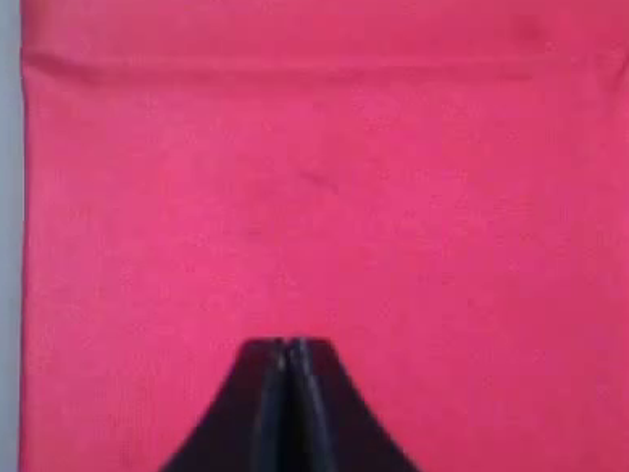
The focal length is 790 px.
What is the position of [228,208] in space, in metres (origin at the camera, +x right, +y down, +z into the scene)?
(-0.029, -0.009, 0.263)

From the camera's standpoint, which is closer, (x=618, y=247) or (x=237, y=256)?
(x=237, y=256)

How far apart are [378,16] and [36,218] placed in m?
0.135

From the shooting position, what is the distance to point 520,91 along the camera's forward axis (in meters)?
0.282

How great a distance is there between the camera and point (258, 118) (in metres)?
0.267

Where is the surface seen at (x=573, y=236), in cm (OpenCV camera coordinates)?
(9.0, 0.0, 28.1)

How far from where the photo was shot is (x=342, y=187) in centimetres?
27.0

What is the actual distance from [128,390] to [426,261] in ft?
0.349

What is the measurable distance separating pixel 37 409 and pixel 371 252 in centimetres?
11.8

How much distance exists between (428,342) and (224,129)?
0.099 m

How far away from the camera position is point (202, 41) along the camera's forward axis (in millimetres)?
265

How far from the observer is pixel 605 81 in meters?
0.287

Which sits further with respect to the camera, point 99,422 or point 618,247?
point 618,247

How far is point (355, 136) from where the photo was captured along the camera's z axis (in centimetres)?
27.1

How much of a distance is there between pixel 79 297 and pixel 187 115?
2.71 inches

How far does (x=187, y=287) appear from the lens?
0.849 feet

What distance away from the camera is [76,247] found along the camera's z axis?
252mm

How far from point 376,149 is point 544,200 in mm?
62

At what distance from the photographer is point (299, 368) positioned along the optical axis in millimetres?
105

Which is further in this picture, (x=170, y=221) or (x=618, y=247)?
(x=618, y=247)

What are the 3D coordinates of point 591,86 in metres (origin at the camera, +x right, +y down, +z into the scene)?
(0.098, -0.054, 0.286)
